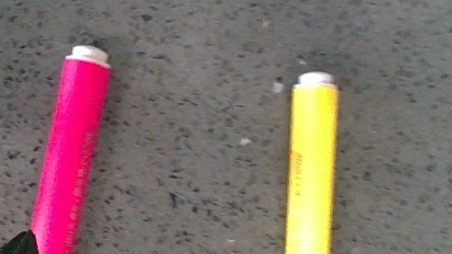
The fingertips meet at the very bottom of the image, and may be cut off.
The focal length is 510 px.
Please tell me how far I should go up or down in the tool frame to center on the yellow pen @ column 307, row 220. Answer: 4.4 cm down
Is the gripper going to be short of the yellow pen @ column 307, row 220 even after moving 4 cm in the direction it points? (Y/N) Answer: Y
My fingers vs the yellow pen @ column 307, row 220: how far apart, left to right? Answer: 3.0 cm to the right
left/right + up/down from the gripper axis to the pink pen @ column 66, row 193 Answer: 5.3 cm to the left; 3.3 cm down
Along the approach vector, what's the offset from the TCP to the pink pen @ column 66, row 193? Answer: 6.2 cm
